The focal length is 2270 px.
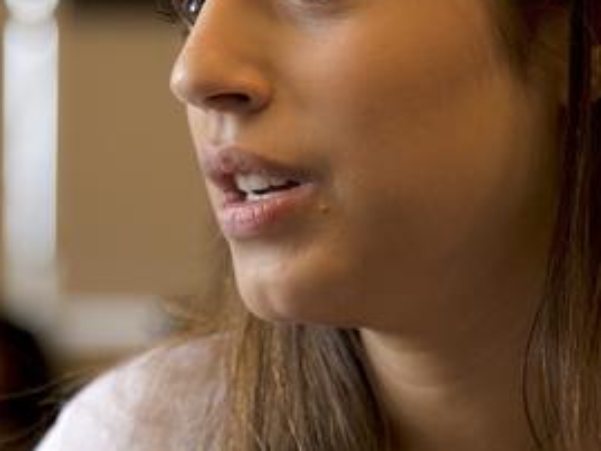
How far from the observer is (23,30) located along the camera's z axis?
9.35 meters

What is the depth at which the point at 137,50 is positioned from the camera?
9.27m

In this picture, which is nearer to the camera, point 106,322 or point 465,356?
point 465,356

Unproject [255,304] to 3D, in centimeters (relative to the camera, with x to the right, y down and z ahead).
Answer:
(-3, 4, 129)

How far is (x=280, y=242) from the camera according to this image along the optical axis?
127 cm

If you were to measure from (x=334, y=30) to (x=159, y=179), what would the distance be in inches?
318

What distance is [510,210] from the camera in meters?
1.32

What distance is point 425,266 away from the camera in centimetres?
129

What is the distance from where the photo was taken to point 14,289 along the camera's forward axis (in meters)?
9.34

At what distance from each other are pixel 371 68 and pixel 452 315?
0.17 m

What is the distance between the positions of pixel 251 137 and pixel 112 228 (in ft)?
26.5

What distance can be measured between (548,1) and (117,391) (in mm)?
413

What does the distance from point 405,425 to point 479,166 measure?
22 centimetres

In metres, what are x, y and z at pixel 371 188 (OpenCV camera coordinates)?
(0.04, -0.02, 1.25)

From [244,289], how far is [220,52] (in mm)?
136

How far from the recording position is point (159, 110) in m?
9.27

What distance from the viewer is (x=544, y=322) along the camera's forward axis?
4.43ft

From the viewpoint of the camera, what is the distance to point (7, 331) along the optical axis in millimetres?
5776

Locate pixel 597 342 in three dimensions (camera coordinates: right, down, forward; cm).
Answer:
(17, 7, 134)
